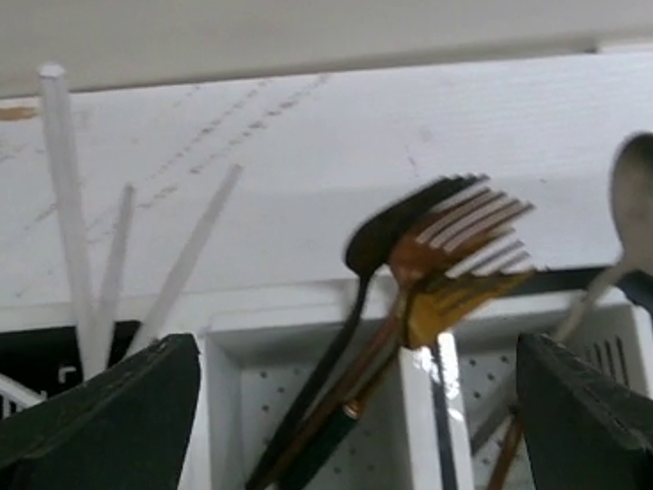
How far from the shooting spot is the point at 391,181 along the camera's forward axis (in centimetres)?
41.7

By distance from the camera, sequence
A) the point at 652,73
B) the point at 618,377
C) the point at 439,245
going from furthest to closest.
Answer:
the point at 652,73 > the point at 618,377 > the point at 439,245

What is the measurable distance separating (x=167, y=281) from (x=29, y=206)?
0.094 metres

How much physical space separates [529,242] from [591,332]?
0.355ft

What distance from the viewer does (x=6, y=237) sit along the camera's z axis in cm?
41.0

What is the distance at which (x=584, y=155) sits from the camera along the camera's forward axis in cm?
42.1

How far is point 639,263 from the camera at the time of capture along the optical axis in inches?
9.41

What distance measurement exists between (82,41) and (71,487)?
339 mm

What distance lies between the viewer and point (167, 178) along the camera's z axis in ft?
1.372

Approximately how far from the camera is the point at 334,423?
11.49 inches

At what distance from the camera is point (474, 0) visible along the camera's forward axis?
384mm

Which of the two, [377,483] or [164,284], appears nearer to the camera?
[377,483]

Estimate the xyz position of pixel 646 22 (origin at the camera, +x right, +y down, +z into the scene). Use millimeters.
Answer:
(202, -141, 427)

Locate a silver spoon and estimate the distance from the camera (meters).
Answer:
(652, 201), 0.225 meters

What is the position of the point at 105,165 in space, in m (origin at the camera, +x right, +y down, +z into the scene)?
(-0.129, -0.046, 0.420)

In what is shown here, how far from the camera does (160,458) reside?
4.97 inches

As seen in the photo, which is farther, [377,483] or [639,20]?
[639,20]

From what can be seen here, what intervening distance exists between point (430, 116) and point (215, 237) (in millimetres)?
149
